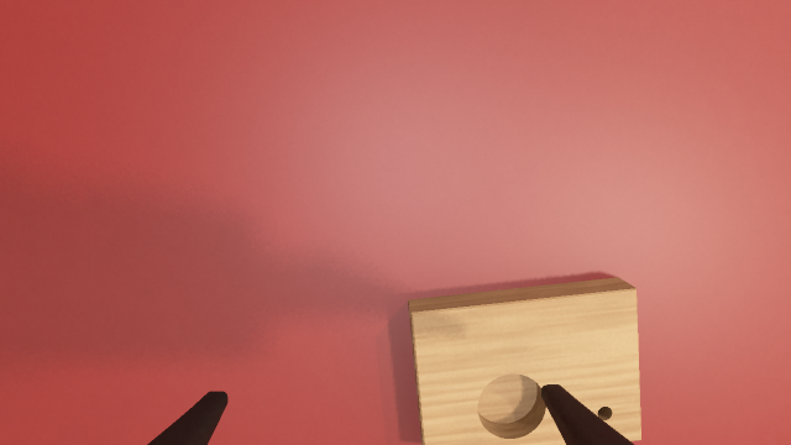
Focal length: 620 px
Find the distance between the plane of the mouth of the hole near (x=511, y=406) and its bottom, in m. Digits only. 0.010
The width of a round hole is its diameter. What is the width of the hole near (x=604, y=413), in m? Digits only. 0.005
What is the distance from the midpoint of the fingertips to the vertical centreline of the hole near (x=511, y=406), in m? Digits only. 0.045
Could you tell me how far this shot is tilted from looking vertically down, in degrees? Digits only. 10
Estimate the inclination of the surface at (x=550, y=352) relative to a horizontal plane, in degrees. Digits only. 0
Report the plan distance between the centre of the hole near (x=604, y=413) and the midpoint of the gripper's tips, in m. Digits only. 0.073
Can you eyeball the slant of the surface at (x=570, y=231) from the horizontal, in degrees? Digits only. 0
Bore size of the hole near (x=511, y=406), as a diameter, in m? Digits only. 0.021
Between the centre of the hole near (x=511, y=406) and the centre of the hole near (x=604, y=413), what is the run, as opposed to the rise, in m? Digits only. 0.029
